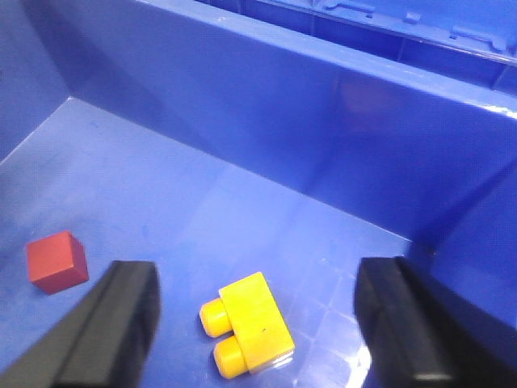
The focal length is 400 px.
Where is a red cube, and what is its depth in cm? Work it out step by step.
Pixel: (56, 258)
Edges: (47, 237), (65, 289)
Apparent size = sqrt((65 - 47)^2 + (289 - 237)^2) = 55 px
Physical size ≈ 4.8 cm
Depth = focal length * physical size / apparent size = 400 * 4.8 / 55 = 34.9 cm
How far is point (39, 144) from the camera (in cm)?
44.8
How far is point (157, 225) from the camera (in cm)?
38.9
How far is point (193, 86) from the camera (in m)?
0.36
